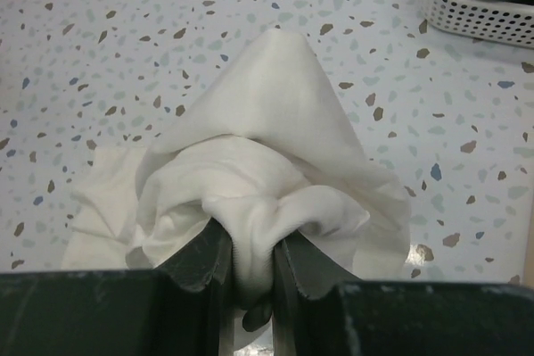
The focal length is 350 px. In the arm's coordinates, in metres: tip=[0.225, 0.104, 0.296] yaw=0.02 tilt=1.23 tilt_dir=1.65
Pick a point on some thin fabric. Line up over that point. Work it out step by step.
Thin fabric: at (264, 156)
Where the gripper would land: (253, 208)
Offset right in the image ~ 0.007 m
Offset up in the image ~ 0.015 m
Image right, in the arm's axes = (cos(yaw), sin(yaw)) = (cos(0.02), sin(0.02)) = (1.000, 0.020)
Image up, in the arm's axes = (-sin(yaw), cos(yaw)) = (-0.020, 1.000)
Move = offset right * image right + offset up * image up = 0.007 * (1.000, 0.020) + 0.015 * (-0.020, 1.000) = (0.007, 0.015) m
Goal = tip + move = (0.225, 0.104) + (0.007, 0.015) = (0.232, 0.119) m
Distance to move = sqrt(0.007**2 + 0.015**2) = 0.017 m
Lined up already (within 0.02 m)? 0.017 < 0.02, so yes
